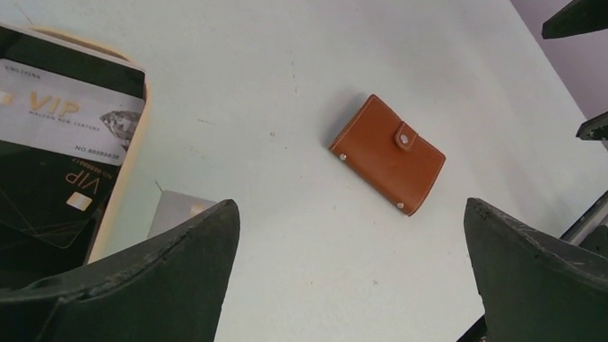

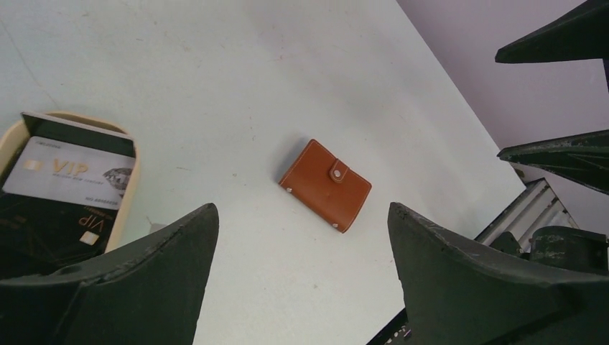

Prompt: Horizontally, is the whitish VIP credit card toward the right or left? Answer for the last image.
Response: Left.

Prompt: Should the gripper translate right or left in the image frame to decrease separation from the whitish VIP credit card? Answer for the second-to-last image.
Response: Left.

